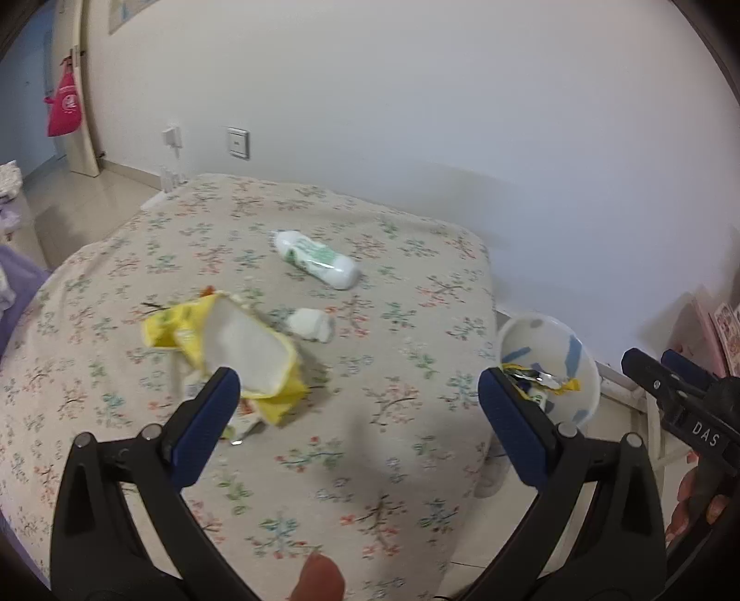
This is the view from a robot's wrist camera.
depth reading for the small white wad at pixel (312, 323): 0.27 m
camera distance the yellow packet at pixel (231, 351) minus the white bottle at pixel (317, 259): -0.14 m
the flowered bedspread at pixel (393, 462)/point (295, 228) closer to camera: the flowered bedspread at pixel (393, 462)
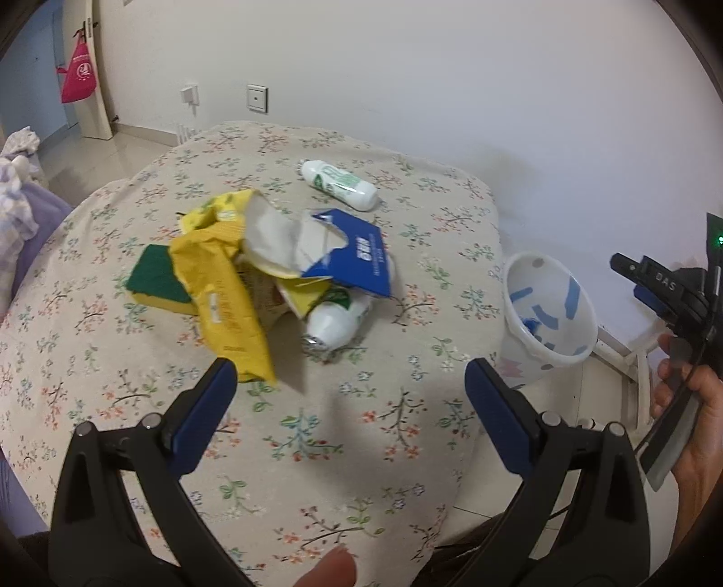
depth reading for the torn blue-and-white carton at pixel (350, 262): 0.20 m
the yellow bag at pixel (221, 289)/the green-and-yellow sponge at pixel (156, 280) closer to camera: the yellow bag
